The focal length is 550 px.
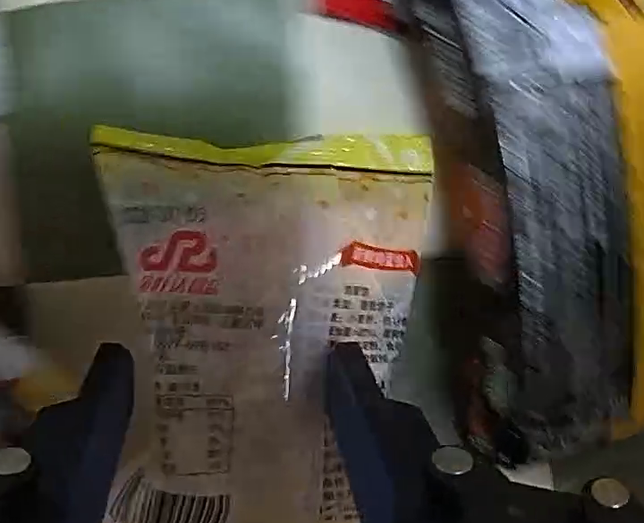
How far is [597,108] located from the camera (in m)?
0.12

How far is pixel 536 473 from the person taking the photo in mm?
151

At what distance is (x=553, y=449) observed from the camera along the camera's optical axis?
13.1cm

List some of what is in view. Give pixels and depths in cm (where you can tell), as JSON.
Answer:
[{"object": "pale yellow-edged snack packet", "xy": [267, 321]}, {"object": "checked blanket", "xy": [151, 80], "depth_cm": 11.5}]

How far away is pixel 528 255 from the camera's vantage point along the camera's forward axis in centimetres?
12.1

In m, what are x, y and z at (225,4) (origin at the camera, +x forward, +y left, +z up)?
(0.115, 0.021, 0.059)

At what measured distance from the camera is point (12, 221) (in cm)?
11.2

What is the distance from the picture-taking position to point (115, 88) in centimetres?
11.3

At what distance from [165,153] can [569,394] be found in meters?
0.12

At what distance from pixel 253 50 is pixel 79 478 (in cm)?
9.6

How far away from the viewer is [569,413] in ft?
0.43

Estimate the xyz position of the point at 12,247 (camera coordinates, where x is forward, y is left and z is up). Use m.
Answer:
(0.113, 0.071, 0.002)

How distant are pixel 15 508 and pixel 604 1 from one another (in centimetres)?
16.9

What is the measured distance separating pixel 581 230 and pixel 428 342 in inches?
1.86

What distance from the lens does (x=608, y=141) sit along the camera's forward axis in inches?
4.84
